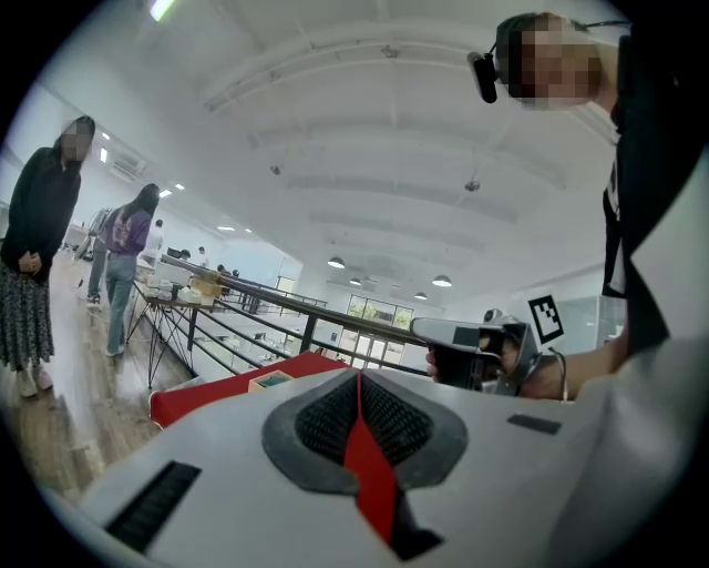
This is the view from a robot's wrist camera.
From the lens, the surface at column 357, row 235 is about 487 centimeters away.
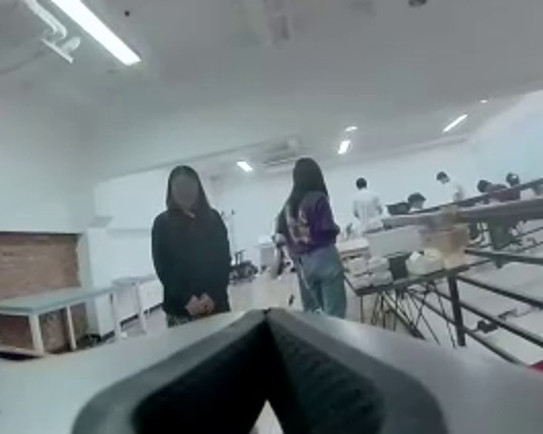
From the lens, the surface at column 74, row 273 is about 362 centimeters away.
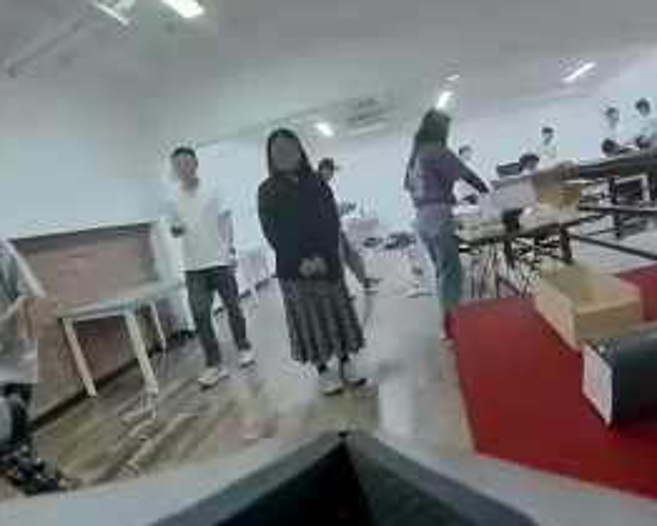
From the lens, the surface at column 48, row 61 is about 284 centimeters away.
